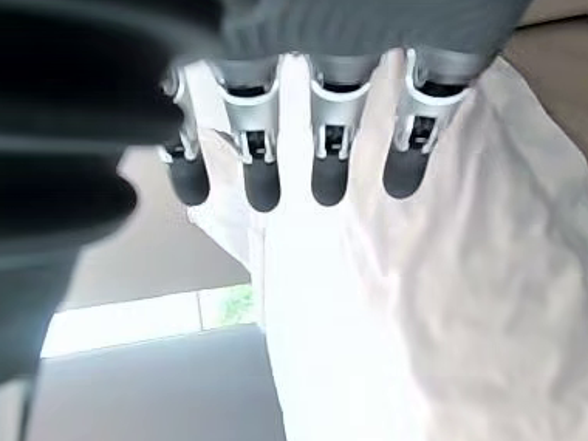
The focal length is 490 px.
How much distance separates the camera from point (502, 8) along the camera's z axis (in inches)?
3.48

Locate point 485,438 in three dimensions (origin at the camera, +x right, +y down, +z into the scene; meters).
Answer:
(0.137, 0.157, 0.345)

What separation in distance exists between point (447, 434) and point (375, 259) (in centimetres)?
15.9

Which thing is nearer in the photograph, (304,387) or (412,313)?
(412,313)

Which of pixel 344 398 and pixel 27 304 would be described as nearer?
pixel 27 304

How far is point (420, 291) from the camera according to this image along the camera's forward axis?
40.7 centimetres

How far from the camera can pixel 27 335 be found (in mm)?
80

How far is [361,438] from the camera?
1.750ft

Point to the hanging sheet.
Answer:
(460, 393)

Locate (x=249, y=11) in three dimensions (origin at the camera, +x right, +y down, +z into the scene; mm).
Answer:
(-7, -32, 79)

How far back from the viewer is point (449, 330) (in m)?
0.383

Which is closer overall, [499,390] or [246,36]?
[246,36]

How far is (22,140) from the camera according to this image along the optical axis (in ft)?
0.200

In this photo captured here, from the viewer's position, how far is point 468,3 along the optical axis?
8.5 cm

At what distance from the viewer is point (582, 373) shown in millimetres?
338

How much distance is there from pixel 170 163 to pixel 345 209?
1.165 feet

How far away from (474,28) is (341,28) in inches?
0.94

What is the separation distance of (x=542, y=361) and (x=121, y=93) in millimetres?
363
